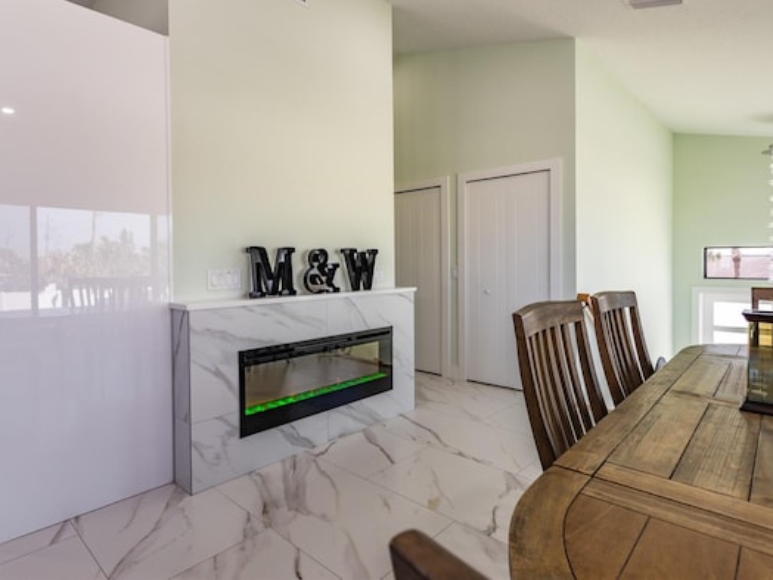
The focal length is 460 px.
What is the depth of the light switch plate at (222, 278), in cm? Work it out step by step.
Edges: (207, 280), (241, 279)
Actual size ≈ 20.0 cm
Size in pixels = √((241 − 207)² + (280 − 279)²) = 34 px
Depth = focal length × actual size / size in pixels = 460 × 20.0 / 34 = 270.6 cm
